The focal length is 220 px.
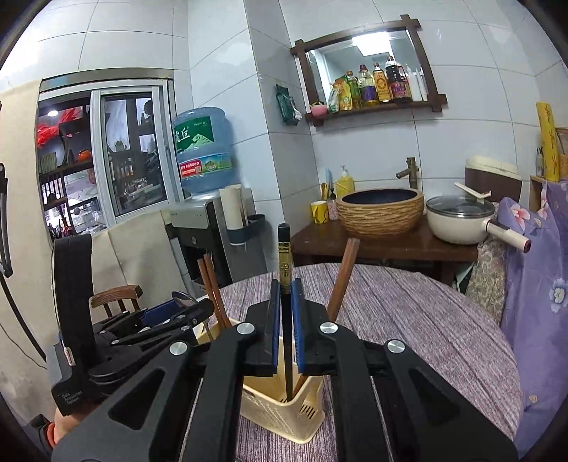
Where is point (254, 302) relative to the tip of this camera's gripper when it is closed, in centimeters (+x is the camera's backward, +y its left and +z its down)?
(-41.1, 8.0, 15.1)

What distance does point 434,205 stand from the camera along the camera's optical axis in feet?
2.084

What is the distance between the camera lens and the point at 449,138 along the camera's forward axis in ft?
2.509

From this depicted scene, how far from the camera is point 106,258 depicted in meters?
0.718

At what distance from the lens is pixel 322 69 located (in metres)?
0.990

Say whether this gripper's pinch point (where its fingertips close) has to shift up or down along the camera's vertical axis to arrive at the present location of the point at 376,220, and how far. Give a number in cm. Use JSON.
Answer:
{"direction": "up", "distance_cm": 6.9}

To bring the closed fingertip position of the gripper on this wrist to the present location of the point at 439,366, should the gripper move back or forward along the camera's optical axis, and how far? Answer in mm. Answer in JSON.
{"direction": "forward", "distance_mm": 105}

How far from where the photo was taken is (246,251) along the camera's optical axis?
0.993 m

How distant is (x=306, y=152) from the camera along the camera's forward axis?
1.132m

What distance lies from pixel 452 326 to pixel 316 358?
1.366 ft

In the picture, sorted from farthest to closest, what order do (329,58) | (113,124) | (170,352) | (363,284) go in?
(329,58) → (113,124) → (363,284) → (170,352)

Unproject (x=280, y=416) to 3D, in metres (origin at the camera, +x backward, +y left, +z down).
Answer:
(-0.151, 0.004, 0.177)

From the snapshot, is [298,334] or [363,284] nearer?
[298,334]

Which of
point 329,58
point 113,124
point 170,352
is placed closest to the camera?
point 170,352

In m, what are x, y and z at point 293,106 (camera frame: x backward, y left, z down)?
(-0.921, -0.044, -0.582)

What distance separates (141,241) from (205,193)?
1.274ft

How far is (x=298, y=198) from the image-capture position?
1066 millimetres

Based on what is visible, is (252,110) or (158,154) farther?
(158,154)

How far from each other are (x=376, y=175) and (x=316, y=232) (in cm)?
45.3

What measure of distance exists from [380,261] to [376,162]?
1.842 ft

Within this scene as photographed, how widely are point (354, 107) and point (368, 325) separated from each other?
967 mm

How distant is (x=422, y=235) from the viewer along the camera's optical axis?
710 millimetres

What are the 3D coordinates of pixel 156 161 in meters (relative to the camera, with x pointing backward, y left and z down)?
(-0.984, 0.686, -0.366)

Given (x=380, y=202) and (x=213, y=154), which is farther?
(x=380, y=202)

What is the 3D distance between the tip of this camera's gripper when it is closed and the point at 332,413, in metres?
0.248

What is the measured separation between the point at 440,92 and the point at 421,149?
1.088 feet

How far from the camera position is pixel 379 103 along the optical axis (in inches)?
33.19
